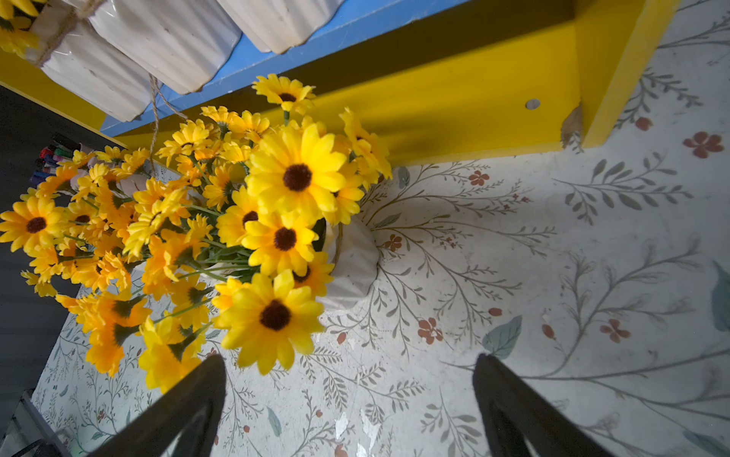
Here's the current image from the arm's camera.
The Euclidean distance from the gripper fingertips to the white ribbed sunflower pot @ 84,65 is 320 mm.
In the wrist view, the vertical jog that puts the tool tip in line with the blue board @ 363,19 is 118 mm up.
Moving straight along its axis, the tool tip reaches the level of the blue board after 106 mm.
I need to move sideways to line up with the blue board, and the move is 4 mm to the right.
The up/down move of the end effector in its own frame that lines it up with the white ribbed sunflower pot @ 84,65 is 103 mm up.
